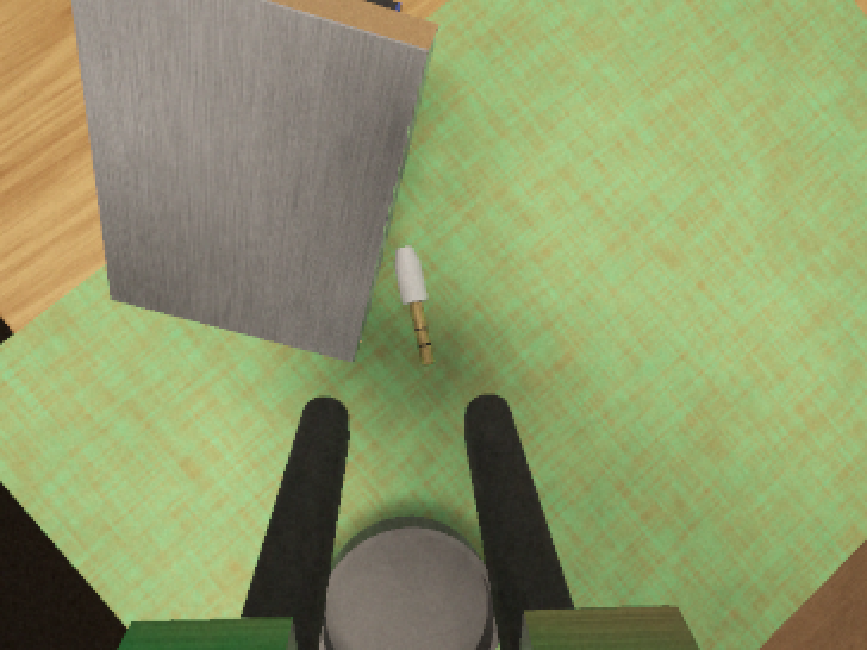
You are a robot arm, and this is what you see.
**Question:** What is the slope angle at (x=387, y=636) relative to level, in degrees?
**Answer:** 0°

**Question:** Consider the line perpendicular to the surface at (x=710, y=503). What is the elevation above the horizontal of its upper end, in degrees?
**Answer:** 90°

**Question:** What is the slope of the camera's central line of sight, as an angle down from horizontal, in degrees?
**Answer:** 83°

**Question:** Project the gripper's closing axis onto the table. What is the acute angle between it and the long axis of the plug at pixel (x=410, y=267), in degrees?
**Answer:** 79°

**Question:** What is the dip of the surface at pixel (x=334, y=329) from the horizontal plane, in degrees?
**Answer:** 44°

